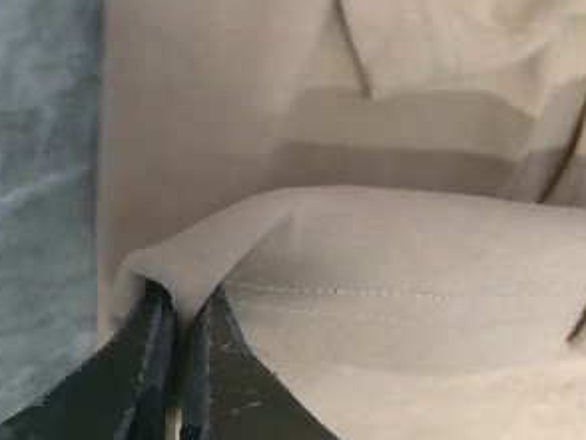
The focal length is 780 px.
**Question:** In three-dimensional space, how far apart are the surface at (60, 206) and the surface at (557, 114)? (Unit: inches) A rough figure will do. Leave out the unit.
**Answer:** 5

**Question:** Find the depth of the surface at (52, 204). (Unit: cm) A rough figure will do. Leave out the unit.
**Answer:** 16

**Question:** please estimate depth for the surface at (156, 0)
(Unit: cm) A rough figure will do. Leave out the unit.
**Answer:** 15

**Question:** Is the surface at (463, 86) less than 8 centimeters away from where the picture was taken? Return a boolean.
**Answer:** false

